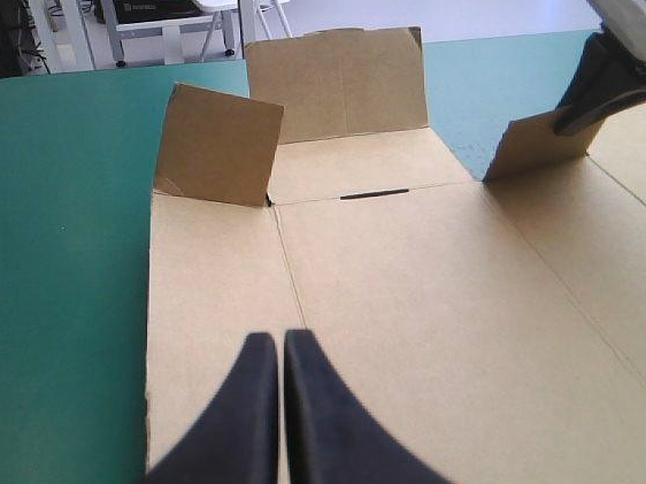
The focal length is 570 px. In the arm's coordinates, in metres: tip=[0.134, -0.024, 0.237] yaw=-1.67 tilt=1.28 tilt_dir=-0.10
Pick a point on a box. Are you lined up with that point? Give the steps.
Box: at (476, 308)
Going straight down, the gripper lands: below the picture
Offset right in the picture ≈ 0.130 m
Offset up in the picture ≈ 0.181 m
Picture right, in the arm's axes = (cos(yaw), sin(yaw)) = (cos(-1.67), sin(-1.67)) = (-0.099, -0.995)
Picture up, in the arm's axes = (-sin(yaw), cos(yaw)) = (0.995, -0.099)
Move = offset right * picture right + offset up * picture up = 0.130 * (-0.099, -0.995) + 0.181 * (0.995, -0.099) = (0.167, -0.147) m
New position = tip + move = (0.134, -0.024) + (0.167, -0.147) = (0.301, -0.171) m
Length of the move = sqrt(0.167^2 + (-0.147)^2) = 0.222 m
Lined up (within 0.02 m)? 0.222 >= 0.02, so no
